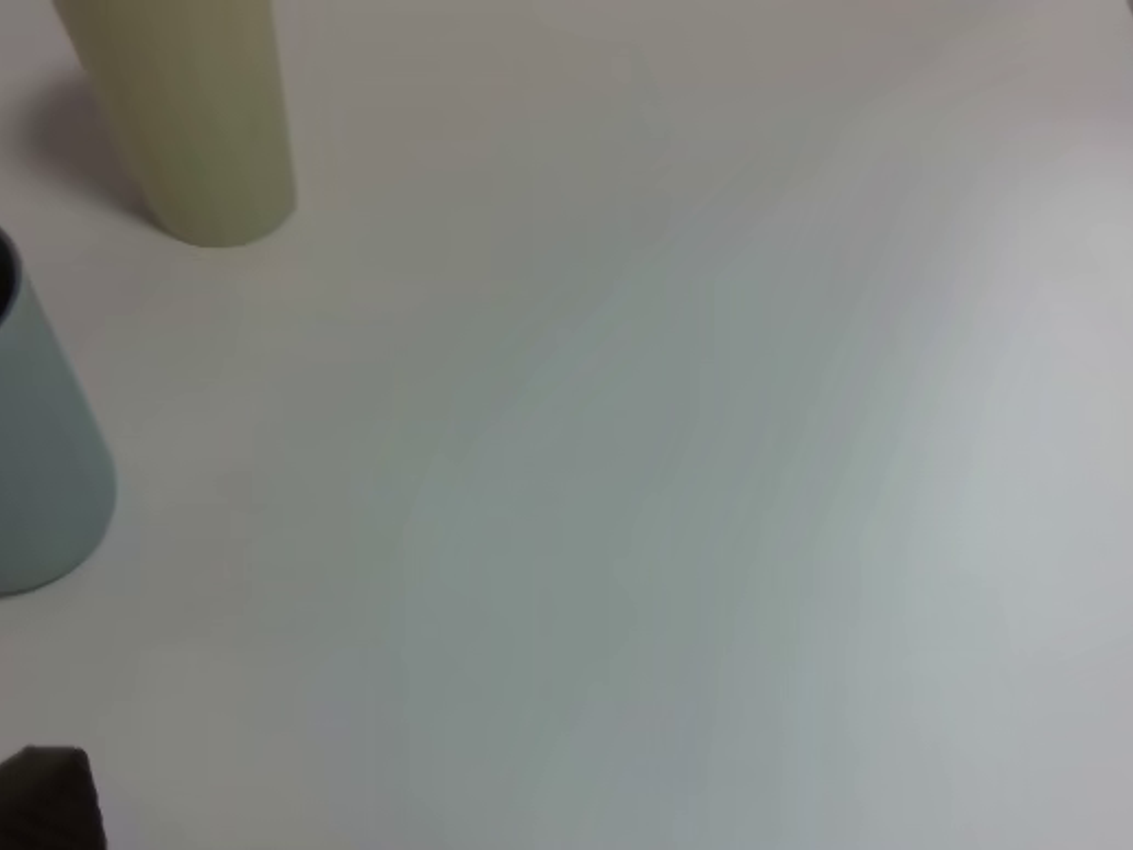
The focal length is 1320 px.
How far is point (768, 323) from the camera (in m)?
0.435
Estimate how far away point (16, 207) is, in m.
0.450
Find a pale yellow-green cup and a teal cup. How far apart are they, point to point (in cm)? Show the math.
Pale yellow-green cup: pixel (185, 71), depth ≈ 37.1 cm
Teal cup: pixel (20, 458), depth ≈ 31.3 cm
Gap across the image ≈ 11.3 cm
Depth gap = 37.1 - 31.3 = 5.8 cm
Total distance = √(gap across the image² + depth gap²) = √(11.3² + 5.8²) = 12.7 cm
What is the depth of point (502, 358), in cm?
41.9
